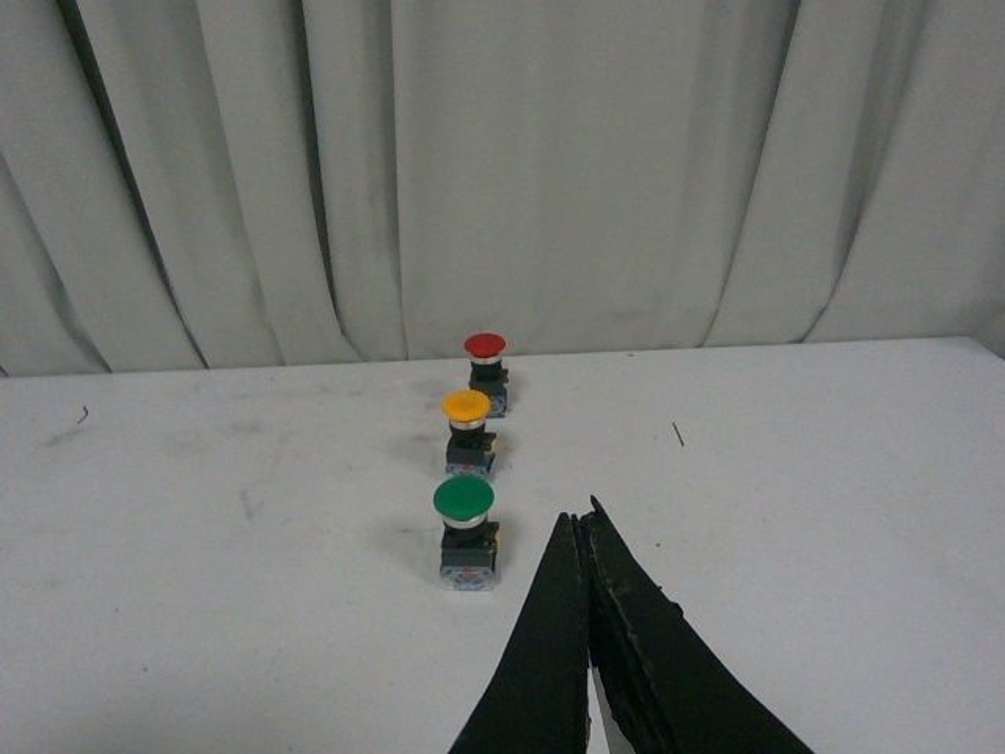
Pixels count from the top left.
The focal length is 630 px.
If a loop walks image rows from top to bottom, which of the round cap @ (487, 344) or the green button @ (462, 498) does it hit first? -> The round cap
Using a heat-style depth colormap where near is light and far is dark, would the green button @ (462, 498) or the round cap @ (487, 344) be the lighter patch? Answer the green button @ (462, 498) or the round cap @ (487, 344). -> The green button
